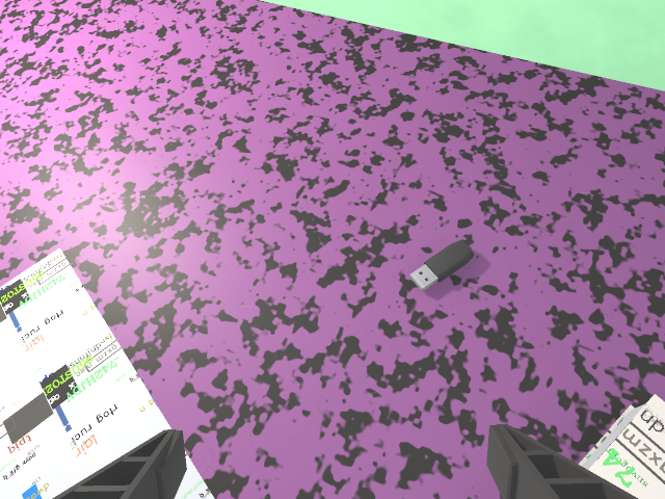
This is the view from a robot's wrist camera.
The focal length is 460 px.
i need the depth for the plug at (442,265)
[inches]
I'd estimate 11.0 inches.

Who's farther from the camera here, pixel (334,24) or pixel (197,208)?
Farther: pixel (334,24)

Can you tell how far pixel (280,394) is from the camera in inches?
10.2 inches.

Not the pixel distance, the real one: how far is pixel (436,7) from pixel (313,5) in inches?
Close to 6.9 inches.

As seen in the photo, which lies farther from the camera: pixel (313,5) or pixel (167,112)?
Farther: pixel (313,5)

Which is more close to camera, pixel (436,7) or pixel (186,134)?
Pixel (186,134) is in front.

